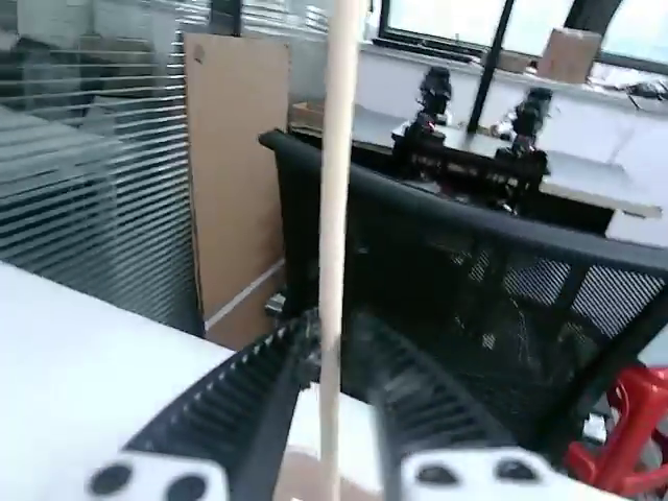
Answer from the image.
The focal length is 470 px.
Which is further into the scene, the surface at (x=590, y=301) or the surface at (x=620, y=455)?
surface at (x=620, y=455)
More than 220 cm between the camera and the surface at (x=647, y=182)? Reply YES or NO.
NO.
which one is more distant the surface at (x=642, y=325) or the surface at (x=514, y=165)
surface at (x=514, y=165)
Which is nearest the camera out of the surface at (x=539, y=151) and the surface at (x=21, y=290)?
surface at (x=21, y=290)
